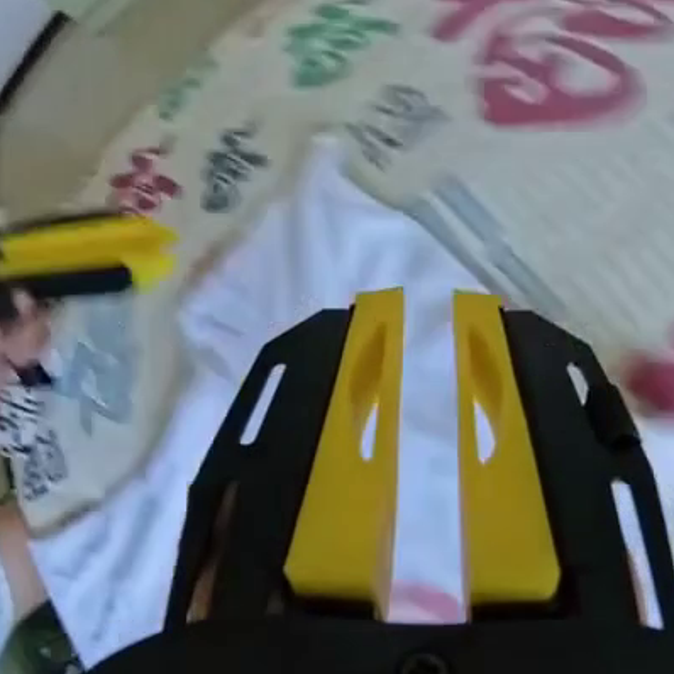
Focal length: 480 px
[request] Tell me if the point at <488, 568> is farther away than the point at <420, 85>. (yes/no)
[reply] No.
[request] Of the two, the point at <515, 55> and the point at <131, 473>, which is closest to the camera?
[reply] The point at <515, 55>.
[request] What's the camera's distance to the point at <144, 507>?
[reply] Approx. 353 mm.
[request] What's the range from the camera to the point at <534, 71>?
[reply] Approx. 228 mm.
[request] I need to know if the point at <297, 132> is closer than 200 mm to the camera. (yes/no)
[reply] No.
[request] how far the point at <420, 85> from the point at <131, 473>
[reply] Approx. 354 mm.
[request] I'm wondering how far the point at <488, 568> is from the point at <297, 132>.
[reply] Approx. 311 mm.
